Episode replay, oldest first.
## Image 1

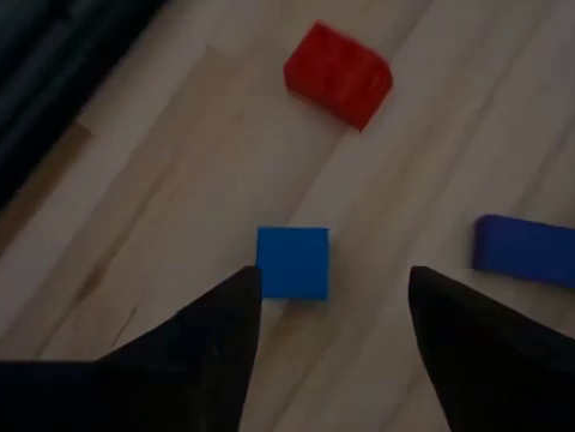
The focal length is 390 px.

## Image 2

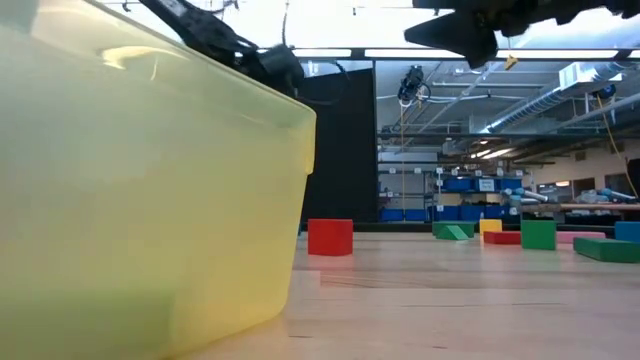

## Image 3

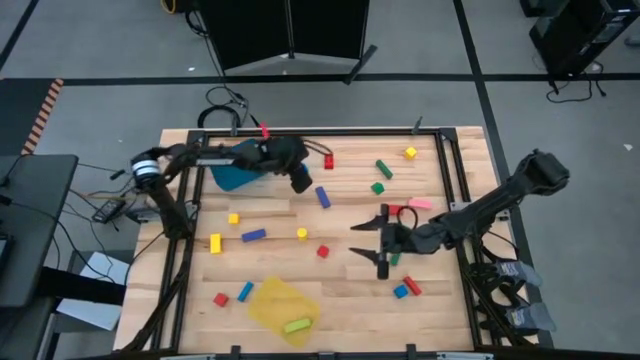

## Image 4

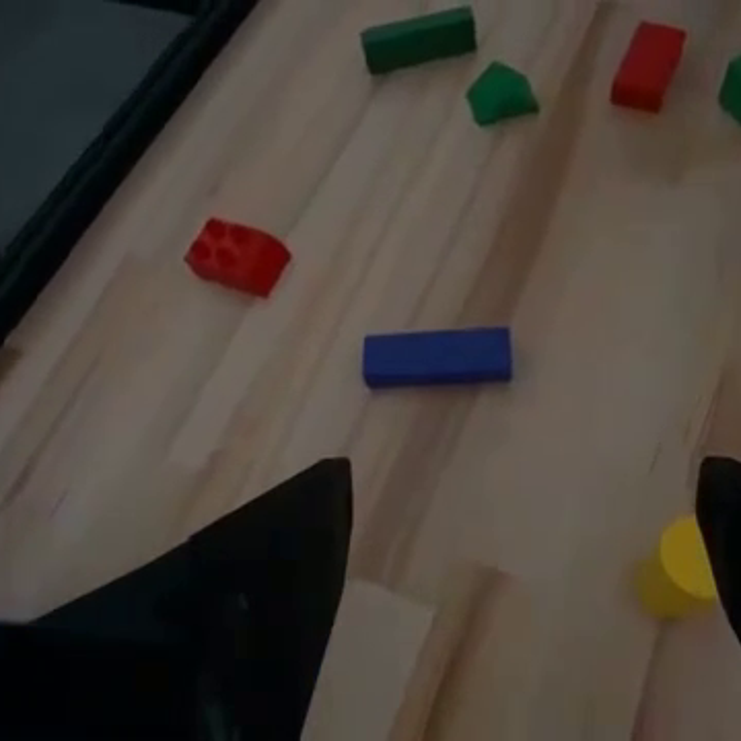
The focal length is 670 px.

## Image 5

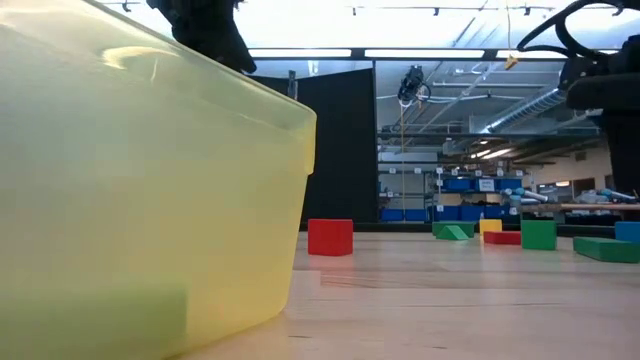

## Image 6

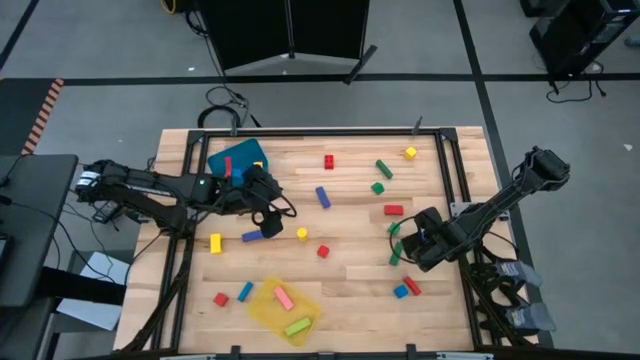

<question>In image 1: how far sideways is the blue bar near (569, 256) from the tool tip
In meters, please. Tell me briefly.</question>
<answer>Approximately 0.101 metres right.</answer>
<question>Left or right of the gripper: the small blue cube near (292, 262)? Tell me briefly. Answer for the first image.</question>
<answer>Confirmed: left.</answer>
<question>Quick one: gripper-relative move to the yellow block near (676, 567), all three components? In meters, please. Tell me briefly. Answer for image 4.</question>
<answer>About 0.064 metres right, 0.091 metres down and 0.105 metres forward.</answer>
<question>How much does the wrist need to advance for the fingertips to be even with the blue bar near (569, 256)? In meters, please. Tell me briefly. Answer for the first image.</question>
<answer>About 0.050 metres along the axis.</answer>
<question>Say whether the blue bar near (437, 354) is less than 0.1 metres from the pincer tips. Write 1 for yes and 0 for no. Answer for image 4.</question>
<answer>0</answer>
